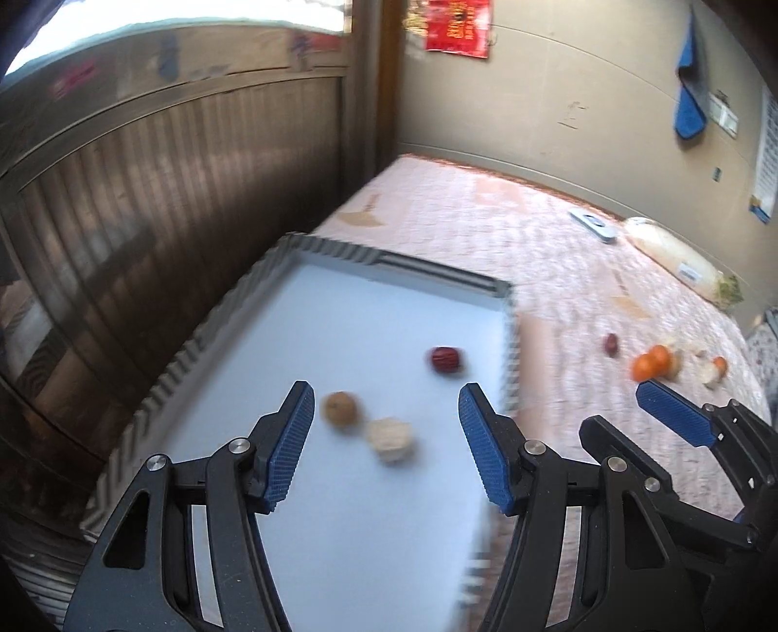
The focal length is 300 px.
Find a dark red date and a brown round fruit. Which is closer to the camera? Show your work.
Dark red date: at (446, 359), depth ≈ 21.4 cm
Brown round fruit: at (343, 409), depth ≈ 17.8 cm
Comparison: 17.8 < 21.4
Answer: brown round fruit
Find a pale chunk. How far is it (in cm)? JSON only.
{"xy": [390, 438], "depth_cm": 16.7}
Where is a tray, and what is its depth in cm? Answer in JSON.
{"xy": [340, 253], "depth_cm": 28.5}
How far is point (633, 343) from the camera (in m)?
0.256
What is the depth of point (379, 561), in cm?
13.1
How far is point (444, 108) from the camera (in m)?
0.646
